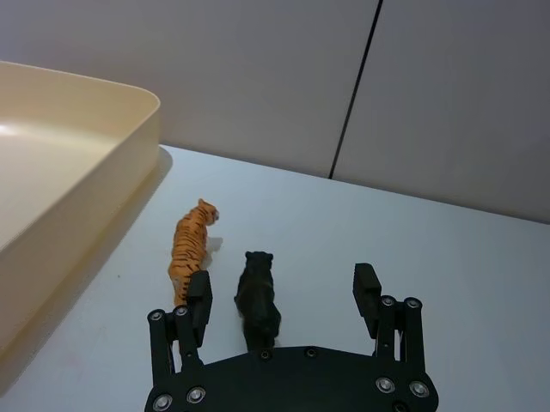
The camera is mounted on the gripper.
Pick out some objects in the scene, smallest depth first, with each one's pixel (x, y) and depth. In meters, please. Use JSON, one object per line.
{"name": "black panther figurine", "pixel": [254, 298], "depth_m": 0.238}
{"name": "orange tiger figurine", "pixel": [188, 251], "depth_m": 0.245}
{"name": "beige plastic bin", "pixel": [74, 148], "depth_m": 0.409}

